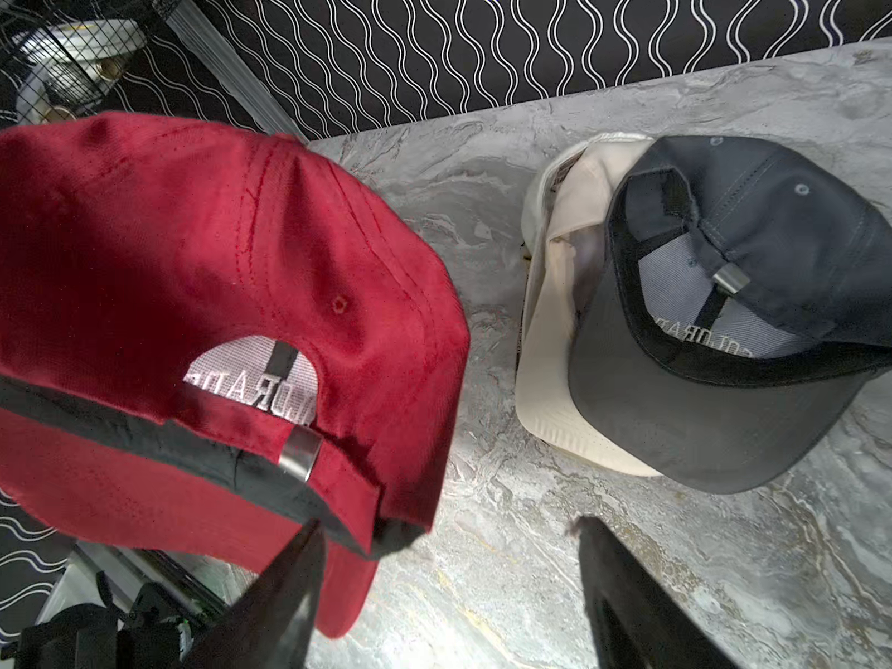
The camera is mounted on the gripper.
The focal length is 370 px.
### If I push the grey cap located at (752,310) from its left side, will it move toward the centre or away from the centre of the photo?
away from the centre

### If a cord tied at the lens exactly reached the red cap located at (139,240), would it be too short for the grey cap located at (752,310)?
yes

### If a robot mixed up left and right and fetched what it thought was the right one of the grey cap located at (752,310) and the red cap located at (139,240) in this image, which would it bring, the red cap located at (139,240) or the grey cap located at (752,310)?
the red cap

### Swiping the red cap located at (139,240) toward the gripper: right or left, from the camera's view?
right

